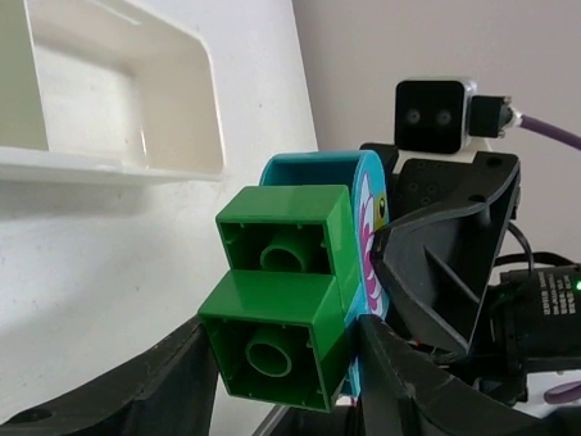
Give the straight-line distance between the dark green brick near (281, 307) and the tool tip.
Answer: 1.0 in
